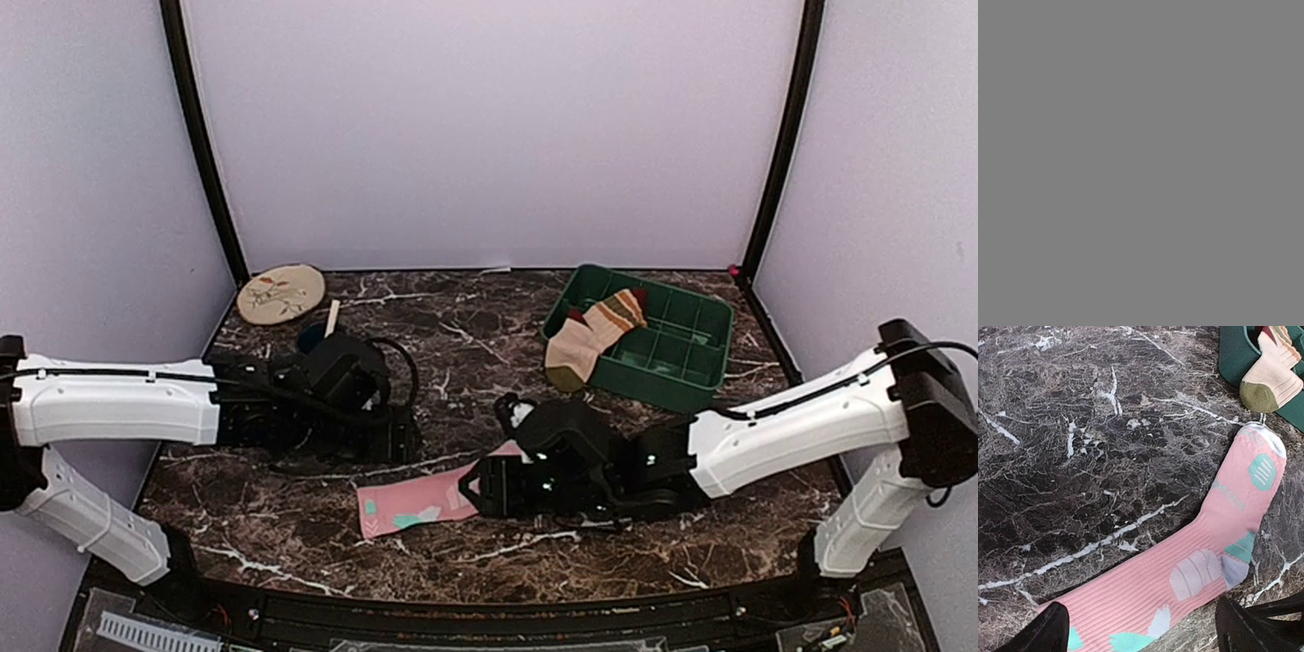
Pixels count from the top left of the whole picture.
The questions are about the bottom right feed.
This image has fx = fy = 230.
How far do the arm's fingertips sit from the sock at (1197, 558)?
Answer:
149 mm
